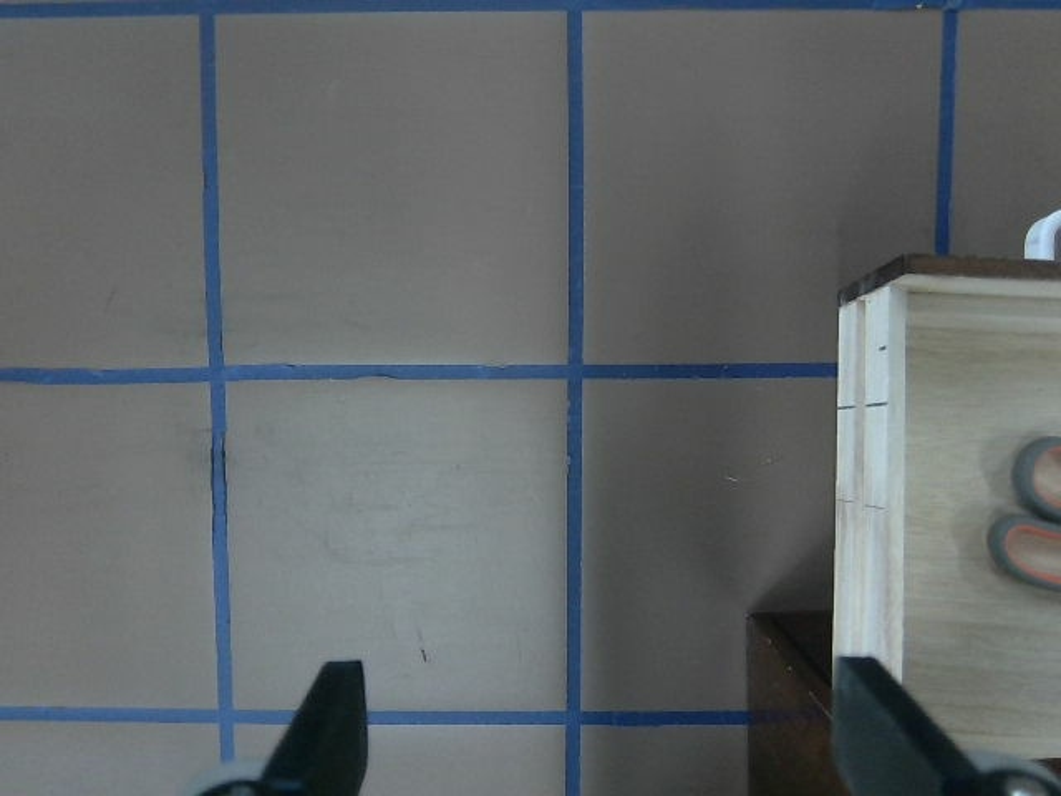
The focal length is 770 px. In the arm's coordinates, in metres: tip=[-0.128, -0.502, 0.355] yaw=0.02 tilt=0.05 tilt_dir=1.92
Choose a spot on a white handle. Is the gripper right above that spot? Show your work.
White handle: pixel (1036, 232)
Spot straight below the gripper: (563, 455)
Error right in the image: about 0.232 m
Error up in the image: about 0.124 m
Image right, in the arm's axes = (cos(yaw), sin(yaw)) = (cos(0.02), sin(0.02)) = (1.000, 0.020)
Image up, in the arm's axes = (-sin(yaw), cos(yaw)) = (-0.020, 1.000)
Move = error right * image right + error up * image up = 0.232 * (1.000, 0.020) + 0.124 * (-0.020, 1.000) = (0.230, 0.129) m
New position = tip + move = (-0.128, -0.502) + (0.230, 0.129) = (0.102, -0.373) m
Length of the move = sqrt(0.230^2 + 0.129^2) = 0.264 m
Lined up (within 0.02 m)? 0.264 >= 0.02, so no
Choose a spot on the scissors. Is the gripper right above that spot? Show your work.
Scissors: pixel (1022, 539)
Spot straight below the gripper: (563, 455)
Error right in the image: about 0.233 m
Error up in the image: about -0.030 m
Image right, in the arm's axes = (cos(yaw), sin(yaw)) = (cos(0.02), sin(0.02)) = (1.000, 0.020)
Image up, in the arm's axes = (-sin(yaw), cos(yaw)) = (-0.020, 1.000)
Move = error right * image right + error up * image up = 0.233 * (1.000, 0.020) + (-0.030) * (-0.020, 1.000) = (0.234, -0.025) m
New position = tip + move = (-0.128, -0.502) + (0.234, -0.025) = (0.106, -0.527) m
Length of the move = sqrt(0.234^2 + (-0.025)^2) = 0.235 m
Lined up (within 0.02 m)? 0.235 >= 0.02, so no
